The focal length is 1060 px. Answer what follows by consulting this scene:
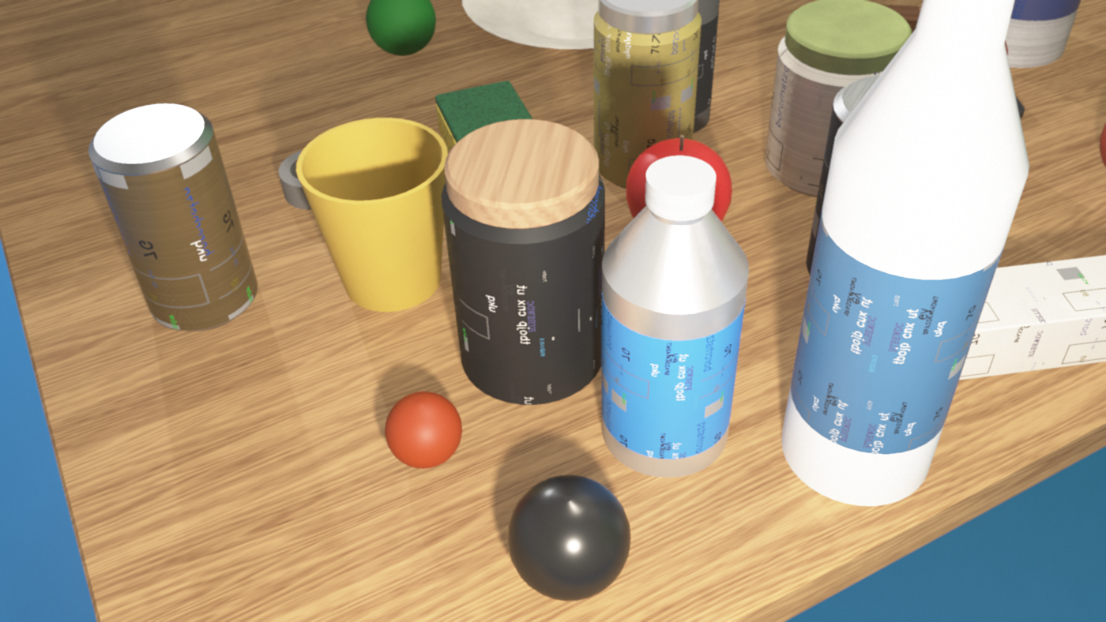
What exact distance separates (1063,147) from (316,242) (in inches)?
20.73

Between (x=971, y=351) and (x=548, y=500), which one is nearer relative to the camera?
(x=548, y=500)

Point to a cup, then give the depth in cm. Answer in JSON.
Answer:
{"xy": [385, 232], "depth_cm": 59.2}

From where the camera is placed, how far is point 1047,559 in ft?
4.860

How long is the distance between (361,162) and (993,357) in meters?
0.383

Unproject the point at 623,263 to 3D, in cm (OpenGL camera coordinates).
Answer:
(3.2, 2.2, -47.8)

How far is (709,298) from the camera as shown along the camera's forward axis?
469 millimetres

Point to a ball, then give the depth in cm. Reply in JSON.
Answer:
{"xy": [569, 537], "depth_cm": 45.9}

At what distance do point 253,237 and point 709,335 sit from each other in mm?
354

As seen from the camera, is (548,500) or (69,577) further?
(69,577)

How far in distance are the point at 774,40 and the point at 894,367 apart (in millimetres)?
485

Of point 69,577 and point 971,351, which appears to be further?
point 69,577

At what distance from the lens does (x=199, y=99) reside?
83.4 cm

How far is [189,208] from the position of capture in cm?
57.8

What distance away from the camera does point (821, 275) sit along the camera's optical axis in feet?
1.525

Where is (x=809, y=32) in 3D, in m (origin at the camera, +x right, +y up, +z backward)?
(0.160, 0.174, -0.662)

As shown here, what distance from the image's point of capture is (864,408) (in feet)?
1.588

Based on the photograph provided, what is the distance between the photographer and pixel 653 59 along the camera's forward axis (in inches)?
25.73

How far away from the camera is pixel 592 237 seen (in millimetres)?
522
